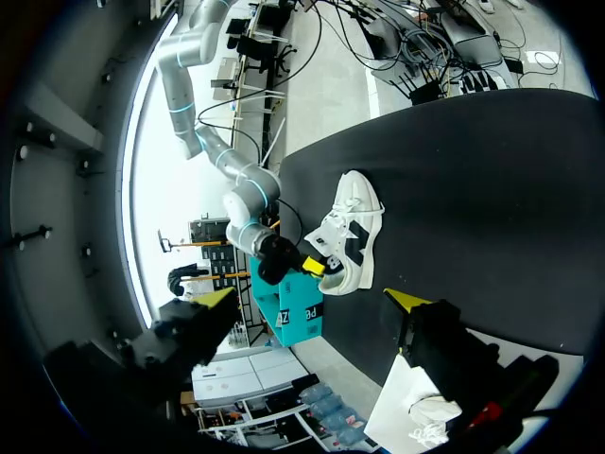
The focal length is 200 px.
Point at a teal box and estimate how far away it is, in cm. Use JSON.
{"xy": [290, 305], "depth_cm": 58.7}
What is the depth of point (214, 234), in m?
2.715
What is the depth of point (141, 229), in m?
2.395
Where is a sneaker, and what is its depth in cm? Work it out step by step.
Pixel: (345, 235)
Opposite edges: (333, 294), (353, 171)
Span in pixels = √((353 − 333)² + (294 − 171)²) = 125 px
True span ≈ 27.9 cm
Distance = focal length × true span / span in pixels = 200 × 27.9 / 125 = 44.6 cm
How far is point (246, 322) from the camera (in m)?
3.449
